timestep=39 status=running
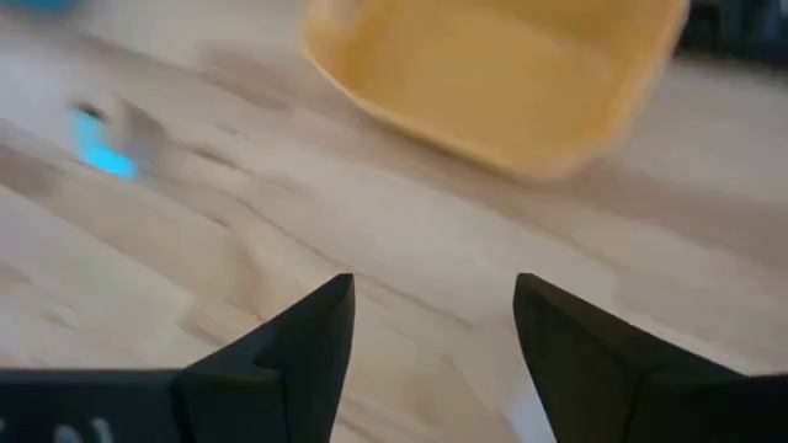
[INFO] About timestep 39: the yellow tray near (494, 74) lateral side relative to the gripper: right
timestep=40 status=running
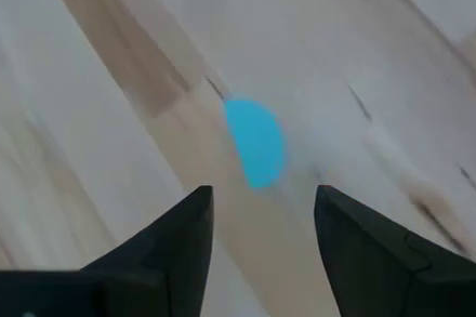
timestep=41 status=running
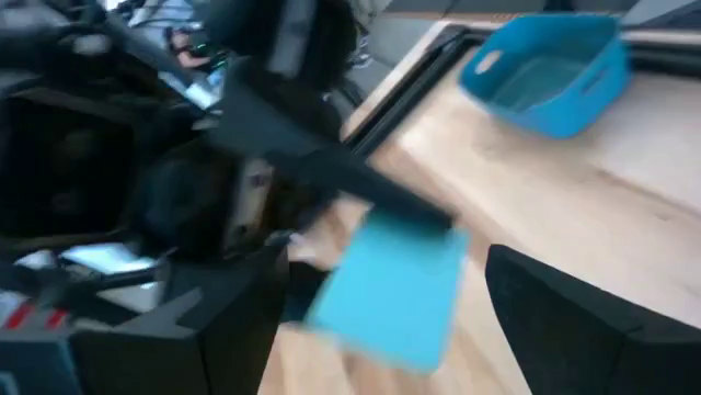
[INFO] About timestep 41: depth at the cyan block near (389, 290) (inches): 3
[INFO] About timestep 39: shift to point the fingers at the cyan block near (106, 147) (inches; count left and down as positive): (8, -1)
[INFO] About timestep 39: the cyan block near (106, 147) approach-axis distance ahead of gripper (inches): 6
